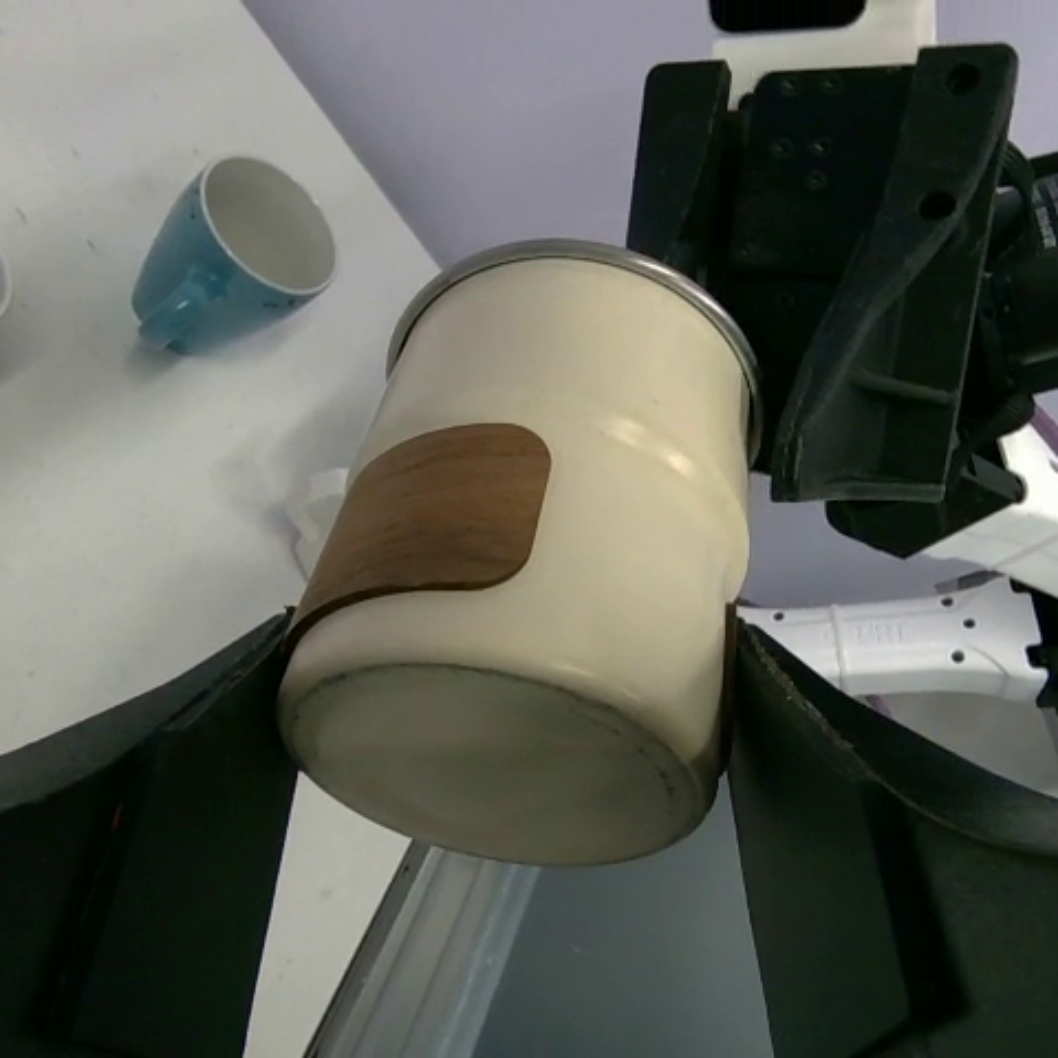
> What's the light blue cup's width? (in metres)
0.08
> Let me know the length of the light blue cup. (in metres)
0.11
